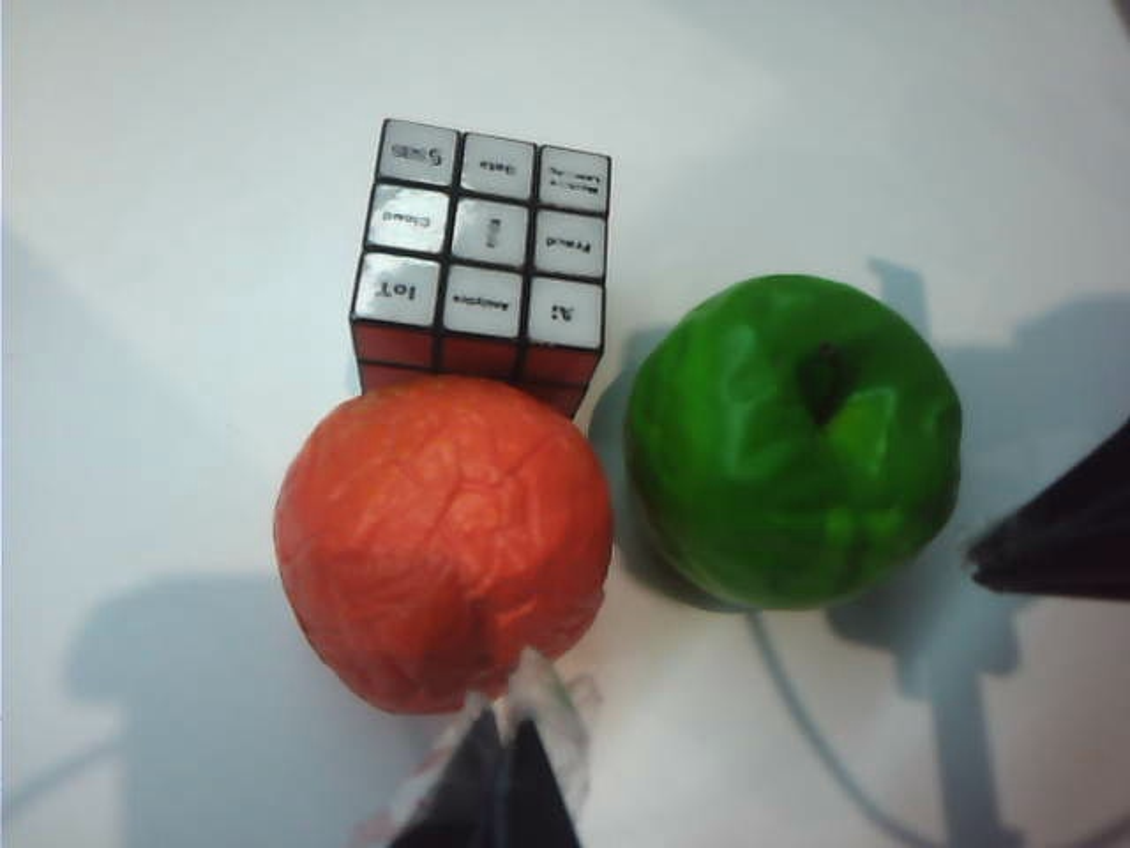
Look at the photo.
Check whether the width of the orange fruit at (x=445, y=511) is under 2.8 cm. no
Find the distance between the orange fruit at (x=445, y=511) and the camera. about 14.7 cm
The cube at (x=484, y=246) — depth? about 18.5 cm
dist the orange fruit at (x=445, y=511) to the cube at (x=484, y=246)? about 6.8 cm
